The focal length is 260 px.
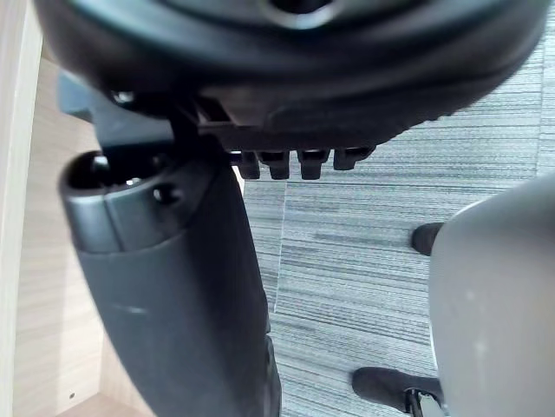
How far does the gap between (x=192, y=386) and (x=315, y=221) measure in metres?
0.557

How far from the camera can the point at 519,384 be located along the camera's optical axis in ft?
0.432

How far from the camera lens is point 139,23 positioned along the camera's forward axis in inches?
1.51

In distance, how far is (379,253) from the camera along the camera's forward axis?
0.559 m

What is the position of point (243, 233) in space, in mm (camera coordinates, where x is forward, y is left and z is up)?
(69, 11, -6)

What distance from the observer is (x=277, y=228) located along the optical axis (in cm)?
64.1

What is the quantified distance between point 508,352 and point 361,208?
17.64 inches

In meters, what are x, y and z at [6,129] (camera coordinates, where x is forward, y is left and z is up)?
(0.244, 0.267, 0.080)

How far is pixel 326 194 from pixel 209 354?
0.563 metres

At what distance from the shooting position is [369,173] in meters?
0.577

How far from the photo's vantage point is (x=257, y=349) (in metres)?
0.076

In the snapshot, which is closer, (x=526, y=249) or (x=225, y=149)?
(x=225, y=149)

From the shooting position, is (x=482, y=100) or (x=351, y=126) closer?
(x=351, y=126)

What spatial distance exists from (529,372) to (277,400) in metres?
0.130

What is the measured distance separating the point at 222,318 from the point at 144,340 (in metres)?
0.016

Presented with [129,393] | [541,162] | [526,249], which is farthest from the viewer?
[129,393]

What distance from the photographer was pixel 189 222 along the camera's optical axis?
5.0cm

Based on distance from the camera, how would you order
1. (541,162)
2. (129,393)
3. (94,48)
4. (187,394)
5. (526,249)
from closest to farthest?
(94,48)
(187,394)
(526,249)
(541,162)
(129,393)

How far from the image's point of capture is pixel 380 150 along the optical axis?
0.573 metres

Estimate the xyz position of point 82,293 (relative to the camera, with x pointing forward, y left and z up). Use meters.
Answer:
(0.653, 0.505, -0.203)

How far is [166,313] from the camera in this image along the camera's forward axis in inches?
2.09

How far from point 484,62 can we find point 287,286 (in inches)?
24.07

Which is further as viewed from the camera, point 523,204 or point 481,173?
point 481,173
